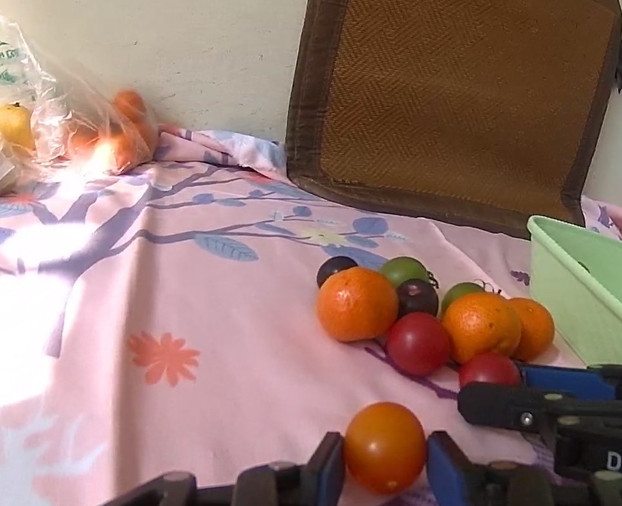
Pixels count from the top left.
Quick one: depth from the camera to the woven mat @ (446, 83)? Roughly 46.1 cm.
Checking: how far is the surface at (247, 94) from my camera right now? Roughly 45.2 cm.
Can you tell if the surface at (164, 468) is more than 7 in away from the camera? No.
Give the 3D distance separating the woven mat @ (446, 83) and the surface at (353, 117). Roughly 10.2 cm.
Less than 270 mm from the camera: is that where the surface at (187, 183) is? No.
